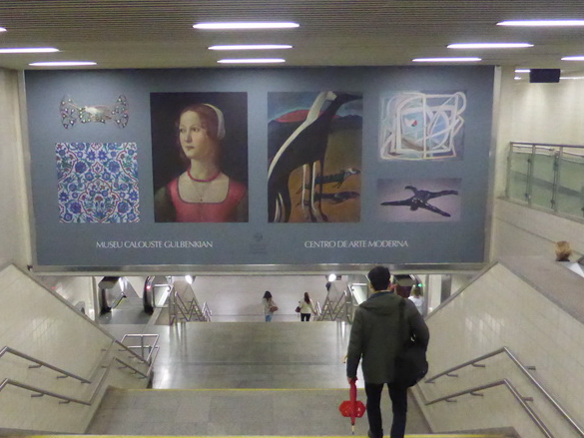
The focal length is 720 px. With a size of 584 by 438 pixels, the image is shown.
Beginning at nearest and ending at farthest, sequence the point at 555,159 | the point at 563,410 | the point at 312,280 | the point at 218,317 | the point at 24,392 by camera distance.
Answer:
the point at 563,410, the point at 24,392, the point at 555,159, the point at 218,317, the point at 312,280

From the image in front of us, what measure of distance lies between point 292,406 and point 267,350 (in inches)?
210

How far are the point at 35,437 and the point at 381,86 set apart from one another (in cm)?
924

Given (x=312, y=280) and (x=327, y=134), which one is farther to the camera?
(x=312, y=280)

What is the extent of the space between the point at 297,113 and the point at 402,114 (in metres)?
1.85

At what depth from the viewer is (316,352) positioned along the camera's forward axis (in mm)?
13358

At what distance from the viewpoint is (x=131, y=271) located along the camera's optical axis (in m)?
13.3

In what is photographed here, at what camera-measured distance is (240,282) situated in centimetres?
2647

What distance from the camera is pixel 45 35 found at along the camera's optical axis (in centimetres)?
799

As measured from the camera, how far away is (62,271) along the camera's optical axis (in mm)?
13370

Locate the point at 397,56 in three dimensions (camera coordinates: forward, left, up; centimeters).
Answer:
(1146, -162, 249)

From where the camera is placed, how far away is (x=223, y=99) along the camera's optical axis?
42.4ft

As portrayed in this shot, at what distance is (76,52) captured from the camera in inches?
393

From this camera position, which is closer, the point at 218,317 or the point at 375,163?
the point at 375,163

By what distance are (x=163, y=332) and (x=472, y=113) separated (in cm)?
763

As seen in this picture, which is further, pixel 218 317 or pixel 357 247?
pixel 218 317

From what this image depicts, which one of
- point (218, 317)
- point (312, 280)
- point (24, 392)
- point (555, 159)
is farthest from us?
point (312, 280)

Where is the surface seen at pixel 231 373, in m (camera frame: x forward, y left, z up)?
(12.19, 1.05, -2.66)

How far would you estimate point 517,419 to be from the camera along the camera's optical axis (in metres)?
5.46

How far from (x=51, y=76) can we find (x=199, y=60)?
3.13m

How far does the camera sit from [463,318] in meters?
7.59

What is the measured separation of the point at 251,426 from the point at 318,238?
6.20m

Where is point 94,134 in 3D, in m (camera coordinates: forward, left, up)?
(13.01, 3.58, 1.53)
